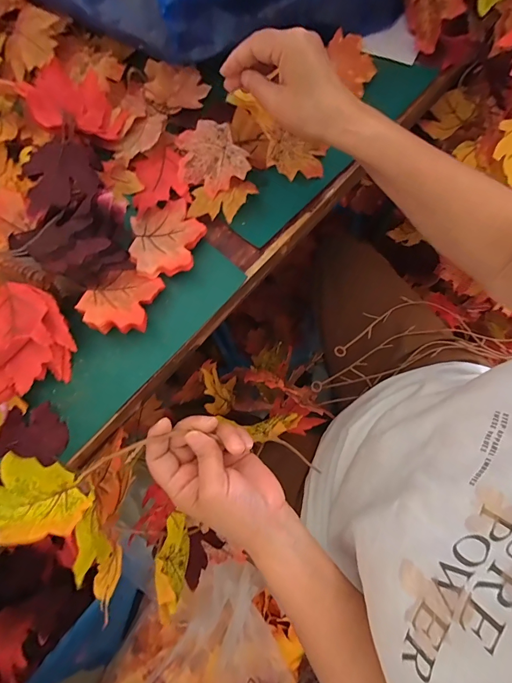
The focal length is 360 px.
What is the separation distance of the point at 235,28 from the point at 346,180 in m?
0.20

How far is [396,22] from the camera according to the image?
48.8 cm

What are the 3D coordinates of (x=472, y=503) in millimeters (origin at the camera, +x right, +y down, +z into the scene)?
(144, 108, 239)

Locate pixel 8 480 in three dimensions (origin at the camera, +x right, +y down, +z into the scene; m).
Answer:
(-0.203, 0.114, 0.297)

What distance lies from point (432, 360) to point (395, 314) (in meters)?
0.09

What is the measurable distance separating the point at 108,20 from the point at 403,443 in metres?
0.54

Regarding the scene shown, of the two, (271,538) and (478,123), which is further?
(478,123)

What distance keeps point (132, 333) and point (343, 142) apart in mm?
275

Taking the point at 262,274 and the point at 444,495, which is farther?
the point at 262,274

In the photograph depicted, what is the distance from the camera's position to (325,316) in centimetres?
65.5

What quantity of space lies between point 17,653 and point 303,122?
3.289ft

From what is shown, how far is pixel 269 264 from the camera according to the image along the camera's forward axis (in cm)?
40.7

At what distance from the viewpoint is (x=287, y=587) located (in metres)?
0.29

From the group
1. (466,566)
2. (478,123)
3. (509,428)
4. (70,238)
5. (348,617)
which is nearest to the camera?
(466,566)

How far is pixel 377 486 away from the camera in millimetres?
329

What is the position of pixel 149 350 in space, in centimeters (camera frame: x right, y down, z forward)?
(-11.1, 0.9, 37.5)

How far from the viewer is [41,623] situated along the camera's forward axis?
2.204 feet

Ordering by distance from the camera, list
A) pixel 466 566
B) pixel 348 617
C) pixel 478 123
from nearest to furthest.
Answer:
pixel 466 566, pixel 348 617, pixel 478 123

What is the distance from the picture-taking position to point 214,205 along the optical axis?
1.308 ft

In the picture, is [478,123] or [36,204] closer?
[36,204]

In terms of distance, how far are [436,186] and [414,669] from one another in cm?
36.3

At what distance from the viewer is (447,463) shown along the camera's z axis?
27.1cm

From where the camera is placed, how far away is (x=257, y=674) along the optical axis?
0.69m
